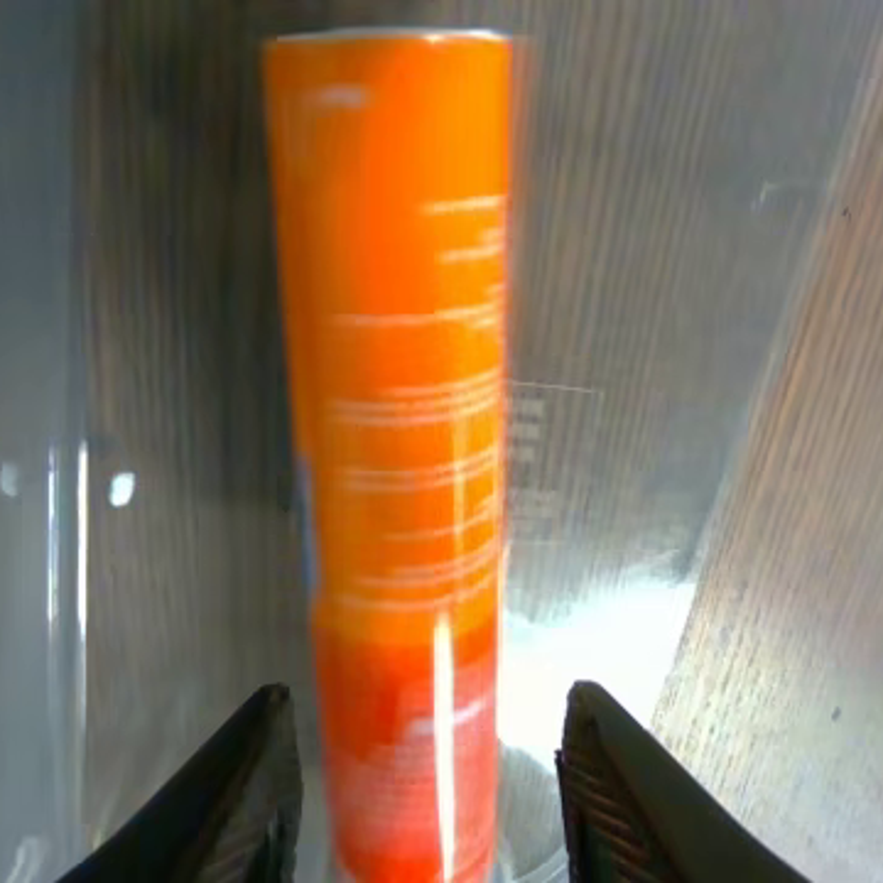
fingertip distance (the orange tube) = 0.071 meters.
